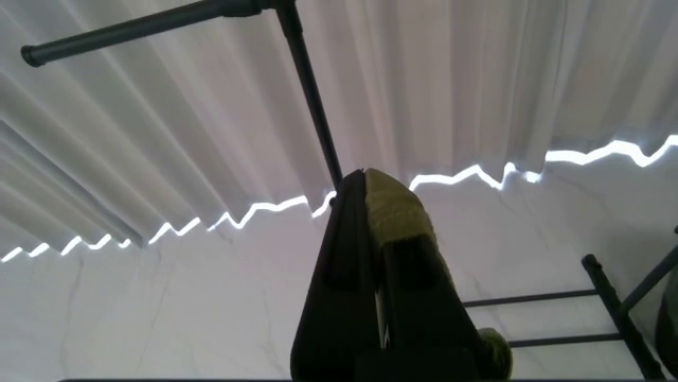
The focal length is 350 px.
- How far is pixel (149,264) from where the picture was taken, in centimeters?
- approximately 161.5 cm
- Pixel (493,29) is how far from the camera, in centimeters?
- approximately 103.9 cm
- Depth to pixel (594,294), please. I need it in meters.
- approximately 1.103 m
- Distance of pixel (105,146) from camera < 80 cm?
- no
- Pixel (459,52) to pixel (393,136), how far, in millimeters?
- approximately 363 mm
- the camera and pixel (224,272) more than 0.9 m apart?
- yes
